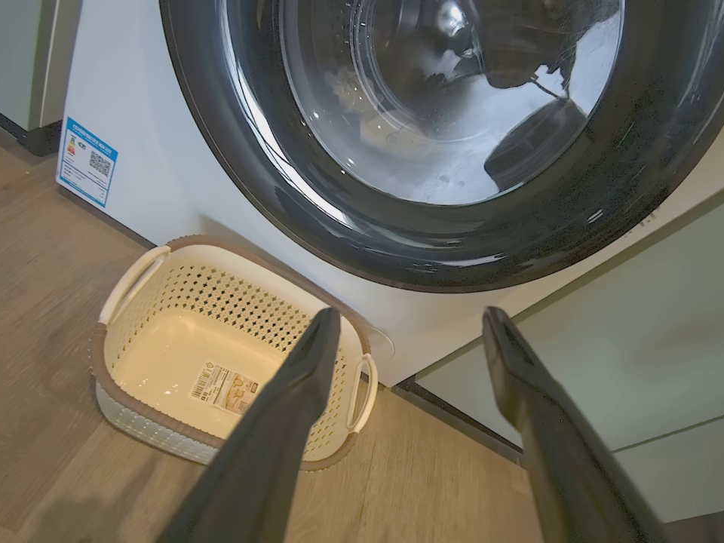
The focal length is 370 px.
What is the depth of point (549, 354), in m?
0.55
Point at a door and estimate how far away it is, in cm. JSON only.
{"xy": [458, 253], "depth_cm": 41.6}
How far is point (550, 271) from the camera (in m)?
0.40
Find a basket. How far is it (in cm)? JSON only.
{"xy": [232, 293], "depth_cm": 53.2}
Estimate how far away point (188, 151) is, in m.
0.43
